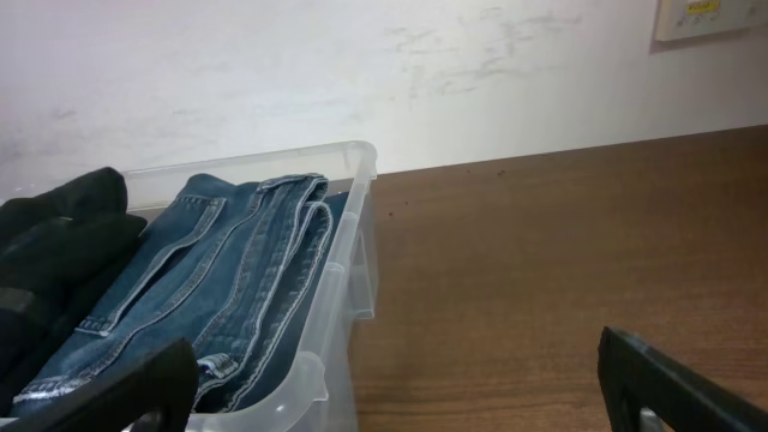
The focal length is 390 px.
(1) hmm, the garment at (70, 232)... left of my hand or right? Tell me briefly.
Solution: Left, judging by the image.
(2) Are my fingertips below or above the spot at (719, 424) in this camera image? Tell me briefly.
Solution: In the camera image, the fingertips are above the spot at (719, 424).
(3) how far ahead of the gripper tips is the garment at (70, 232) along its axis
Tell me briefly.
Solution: 18.3 centimeters ahead.
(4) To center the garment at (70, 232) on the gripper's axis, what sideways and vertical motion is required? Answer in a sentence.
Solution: Move the gripper 23.3 centimeters to the left and 6.0 centimeters down.
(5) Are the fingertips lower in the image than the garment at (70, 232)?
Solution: Yes.
